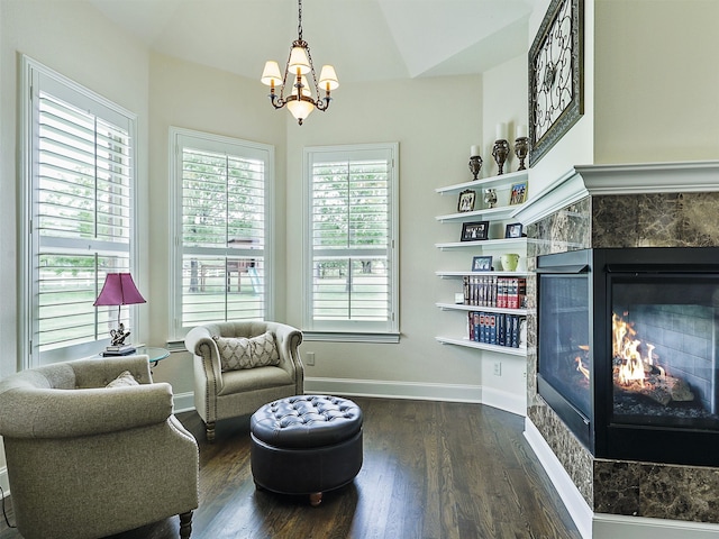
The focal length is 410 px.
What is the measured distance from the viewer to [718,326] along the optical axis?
75.6 inches

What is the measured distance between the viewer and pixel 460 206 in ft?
13.5

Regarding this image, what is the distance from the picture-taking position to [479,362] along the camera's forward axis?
418 centimetres

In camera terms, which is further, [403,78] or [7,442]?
[403,78]

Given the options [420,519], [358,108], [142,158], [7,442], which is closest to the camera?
[7,442]

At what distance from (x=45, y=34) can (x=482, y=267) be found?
3.88 m

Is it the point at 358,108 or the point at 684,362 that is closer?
the point at 684,362

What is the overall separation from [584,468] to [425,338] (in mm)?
2276

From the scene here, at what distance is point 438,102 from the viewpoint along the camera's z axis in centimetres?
427

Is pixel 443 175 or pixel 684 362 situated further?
pixel 443 175

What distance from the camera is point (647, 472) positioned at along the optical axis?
6.45ft

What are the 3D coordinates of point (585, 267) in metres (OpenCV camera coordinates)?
(1.15, -0.01, 2.07)

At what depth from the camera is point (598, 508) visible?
6.53 ft

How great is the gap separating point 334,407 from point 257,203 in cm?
252

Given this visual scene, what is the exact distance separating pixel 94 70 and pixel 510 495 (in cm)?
426

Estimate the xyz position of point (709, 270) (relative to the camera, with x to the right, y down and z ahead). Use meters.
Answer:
(1.63, 0.00, 1.90)

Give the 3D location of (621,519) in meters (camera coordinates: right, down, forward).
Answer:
(1.26, 1.20, 1.96)

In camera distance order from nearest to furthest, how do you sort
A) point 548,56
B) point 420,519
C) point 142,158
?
1. point 420,519
2. point 548,56
3. point 142,158

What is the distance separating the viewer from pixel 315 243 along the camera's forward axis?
14.8ft

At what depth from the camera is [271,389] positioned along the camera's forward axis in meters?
3.44

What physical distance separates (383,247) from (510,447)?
2.23m

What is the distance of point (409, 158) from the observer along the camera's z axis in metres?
4.33

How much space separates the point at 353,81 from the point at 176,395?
3713mm
